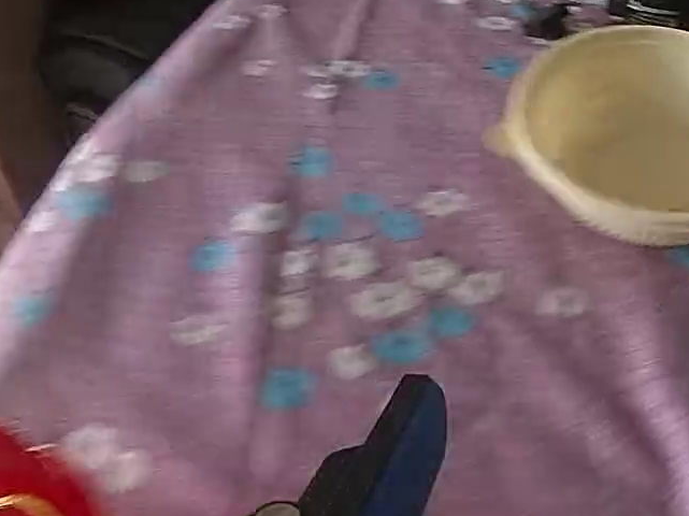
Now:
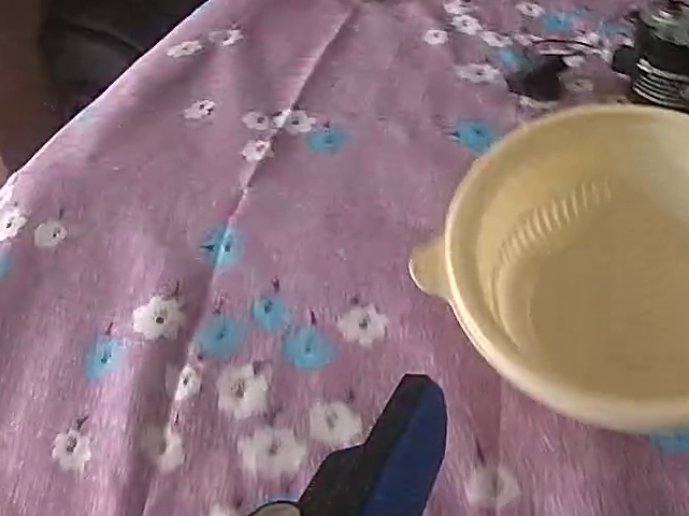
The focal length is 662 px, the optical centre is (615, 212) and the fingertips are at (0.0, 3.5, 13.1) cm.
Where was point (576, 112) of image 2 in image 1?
[592, 32]
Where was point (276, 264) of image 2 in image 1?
[357, 170]
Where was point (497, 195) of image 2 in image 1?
[542, 92]
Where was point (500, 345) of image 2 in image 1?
[567, 181]
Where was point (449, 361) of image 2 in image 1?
[516, 218]
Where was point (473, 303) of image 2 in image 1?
[540, 158]
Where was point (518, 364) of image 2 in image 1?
[582, 192]
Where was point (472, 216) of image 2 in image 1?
[527, 105]
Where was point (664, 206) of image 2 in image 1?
[669, 99]
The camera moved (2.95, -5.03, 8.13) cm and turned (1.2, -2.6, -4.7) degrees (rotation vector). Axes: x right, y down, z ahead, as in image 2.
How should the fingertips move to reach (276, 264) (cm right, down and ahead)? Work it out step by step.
Same point in image 1: (357, 170)
Lens distortion: too large to triangulate
Estimated depth ≈ 26.9 cm
Right of the camera ≈ -15.2 cm
Down from the camera ≈ 2.4 cm
Offset = (right, down, depth) - fingertips = (-15.2, 2.4, 26.9) - (0.0, 3.5, 13.1) = (-15.2, -1.1, 13.8) cm
If I closed now, would that point be between the fingertips? no
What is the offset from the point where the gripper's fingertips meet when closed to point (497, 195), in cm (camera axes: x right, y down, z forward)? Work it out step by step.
Same point in image 1: (542, 92)
Lens distortion: small
Corrected for the turn = (542, 92) rotated by (-1.2, 2.6, 4.7) degrees = (582, 102)
Disparity in y = 102 - 195 = -93 px
Pixels from centre = 102 - 212 = -110 px
Depth = (focal length × move down - pixels from centre × move ahead) / disparity = (662 × (-5.03) - (-110) × 8.13) / (-93) = (-3329.86 - (-894.3)) / (-93) = -2435.56 / (-93) = 26.2 cm
Right of the camera = (x - centre x) × depth / focal length = (497 - 615) × 26.2 / 662 = -4.7 cm
Down from the camera = (y - centre y) × depth / focal length = (195 - 212) × 26.2 / 662 = -0.7 cm
Offset = (right, down, depth) - fingertips = (-4.7, -0.7, 26.2) - (0.0, 3.5, 13.1) = (-4.7, -4.2, 13.1) cm
If I closed now, would that point be between the fingertips? no
